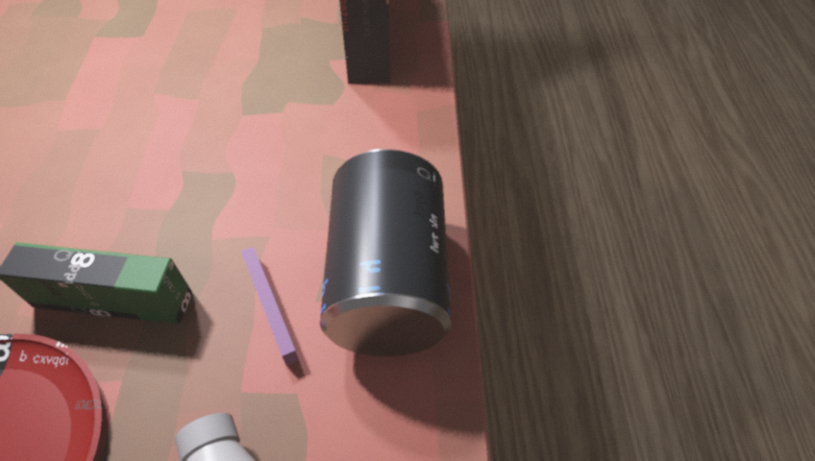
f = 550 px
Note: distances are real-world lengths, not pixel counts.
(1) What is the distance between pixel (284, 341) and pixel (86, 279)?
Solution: 12.0cm
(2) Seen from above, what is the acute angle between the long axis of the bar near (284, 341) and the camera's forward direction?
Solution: 27°
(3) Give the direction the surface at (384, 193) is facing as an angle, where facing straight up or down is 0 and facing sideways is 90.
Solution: 1°
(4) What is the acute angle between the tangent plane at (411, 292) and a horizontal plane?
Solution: 22°
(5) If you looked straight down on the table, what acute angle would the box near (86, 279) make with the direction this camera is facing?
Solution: 84°
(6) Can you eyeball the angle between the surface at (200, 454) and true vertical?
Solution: 66°
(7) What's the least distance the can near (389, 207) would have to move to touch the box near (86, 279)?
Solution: 9.2cm
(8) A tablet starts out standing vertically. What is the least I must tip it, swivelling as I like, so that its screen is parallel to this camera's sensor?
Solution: 55°
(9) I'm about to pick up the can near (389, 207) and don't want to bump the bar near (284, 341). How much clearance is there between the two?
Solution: 2.2cm
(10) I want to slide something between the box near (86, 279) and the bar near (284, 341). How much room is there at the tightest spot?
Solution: 3.8cm
